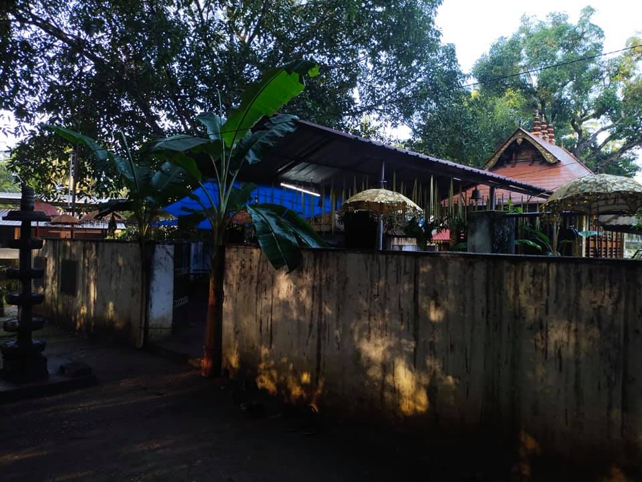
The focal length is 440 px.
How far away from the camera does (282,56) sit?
506 inches

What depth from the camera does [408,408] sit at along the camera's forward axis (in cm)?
348

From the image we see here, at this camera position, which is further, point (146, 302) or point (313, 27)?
point (313, 27)

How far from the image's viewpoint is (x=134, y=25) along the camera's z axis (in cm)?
1072

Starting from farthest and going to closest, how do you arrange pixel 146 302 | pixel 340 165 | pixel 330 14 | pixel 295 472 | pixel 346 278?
pixel 330 14, pixel 340 165, pixel 146 302, pixel 346 278, pixel 295 472

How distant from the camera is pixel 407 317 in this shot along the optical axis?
352 centimetres

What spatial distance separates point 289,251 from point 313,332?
2.78ft

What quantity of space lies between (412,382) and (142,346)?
532 centimetres

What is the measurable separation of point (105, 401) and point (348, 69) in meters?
11.7

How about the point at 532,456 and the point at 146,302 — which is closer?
the point at 532,456

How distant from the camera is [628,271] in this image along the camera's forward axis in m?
2.55

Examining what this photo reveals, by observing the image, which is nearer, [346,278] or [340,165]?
[346,278]

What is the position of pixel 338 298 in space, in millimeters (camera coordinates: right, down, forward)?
(160, 542, 4082)

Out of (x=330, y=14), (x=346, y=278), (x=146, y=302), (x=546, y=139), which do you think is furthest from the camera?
(x=546, y=139)

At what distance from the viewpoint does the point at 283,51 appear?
12.8 meters

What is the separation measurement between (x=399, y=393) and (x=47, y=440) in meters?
3.17

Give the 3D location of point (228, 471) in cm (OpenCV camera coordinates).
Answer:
(-71, 177, 335)

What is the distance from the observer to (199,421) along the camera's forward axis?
432 centimetres

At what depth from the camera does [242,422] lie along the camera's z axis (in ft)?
14.1

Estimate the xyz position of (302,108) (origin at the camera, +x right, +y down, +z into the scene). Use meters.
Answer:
(-0.53, -3.77, 12.44)

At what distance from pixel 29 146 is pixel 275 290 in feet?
36.5

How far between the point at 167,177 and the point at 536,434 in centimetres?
581

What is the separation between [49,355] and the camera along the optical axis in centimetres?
701
